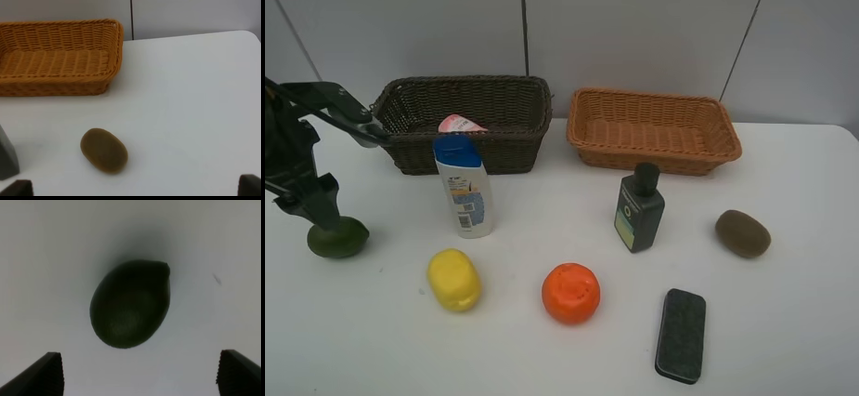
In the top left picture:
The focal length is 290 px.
**For alignment with the brown fruit at x=104, y=150, what lateral step should the arm take?**
left 3.4 cm

